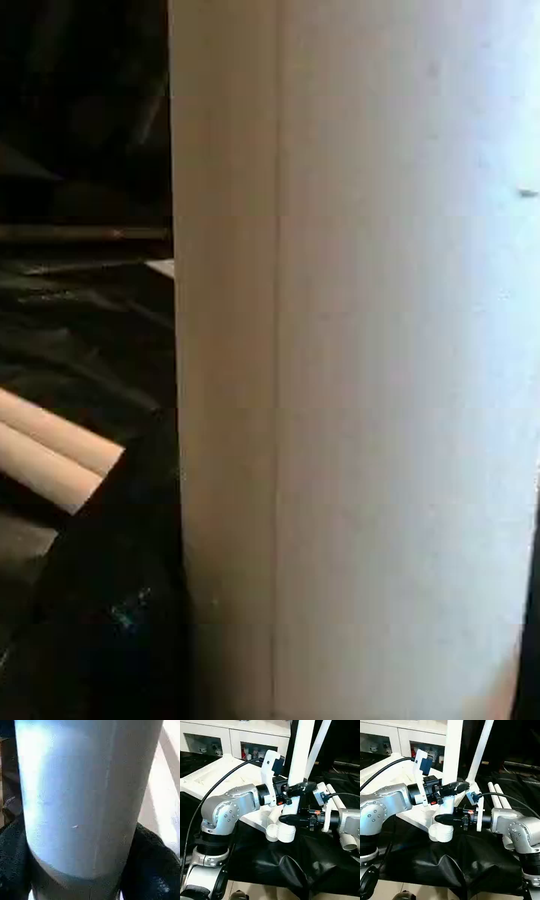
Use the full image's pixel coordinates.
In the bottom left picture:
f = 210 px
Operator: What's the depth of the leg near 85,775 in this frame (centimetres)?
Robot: 5.5
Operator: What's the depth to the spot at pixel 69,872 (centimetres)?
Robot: 7.2
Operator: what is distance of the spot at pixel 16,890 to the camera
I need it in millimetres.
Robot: 65
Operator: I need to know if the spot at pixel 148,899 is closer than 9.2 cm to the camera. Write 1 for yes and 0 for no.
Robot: 1
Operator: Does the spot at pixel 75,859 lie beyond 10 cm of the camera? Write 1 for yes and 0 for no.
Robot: 0
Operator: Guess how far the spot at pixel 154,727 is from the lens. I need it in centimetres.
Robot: 5.7
